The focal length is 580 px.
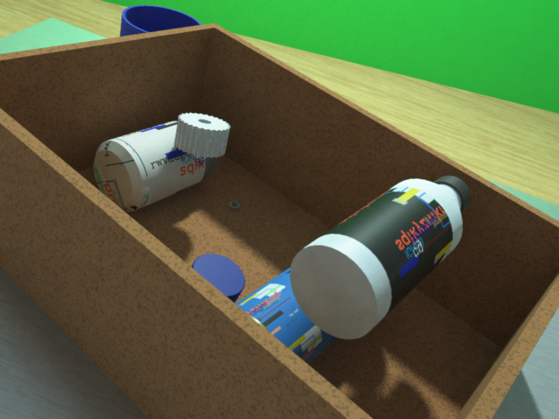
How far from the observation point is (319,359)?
412mm

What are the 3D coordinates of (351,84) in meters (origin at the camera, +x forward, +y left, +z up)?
(2.727, -0.338, 0.588)

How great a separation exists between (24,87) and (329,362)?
11.69 inches

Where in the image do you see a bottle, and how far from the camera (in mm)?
[378,255], 309 mm

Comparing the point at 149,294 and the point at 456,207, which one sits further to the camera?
the point at 456,207

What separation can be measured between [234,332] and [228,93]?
1.130 feet

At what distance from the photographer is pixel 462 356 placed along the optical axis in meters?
0.450

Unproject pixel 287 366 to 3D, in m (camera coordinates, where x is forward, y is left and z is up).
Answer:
(0.250, -0.003, -0.068)

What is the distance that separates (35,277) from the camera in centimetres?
37.9

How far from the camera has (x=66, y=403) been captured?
1.116 feet

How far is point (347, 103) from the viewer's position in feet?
1.590

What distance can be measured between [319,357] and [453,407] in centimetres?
10.0

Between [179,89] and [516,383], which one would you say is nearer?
[516,383]

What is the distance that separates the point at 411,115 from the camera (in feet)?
8.604

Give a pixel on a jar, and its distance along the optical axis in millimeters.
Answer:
(147,167), 455 millimeters

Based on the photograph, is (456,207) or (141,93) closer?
(456,207)

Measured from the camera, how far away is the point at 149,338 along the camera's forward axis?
1.030 feet

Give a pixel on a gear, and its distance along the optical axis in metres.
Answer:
(201, 135), 0.452 metres

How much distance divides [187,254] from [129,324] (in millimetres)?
143

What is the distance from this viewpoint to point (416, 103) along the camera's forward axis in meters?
2.754
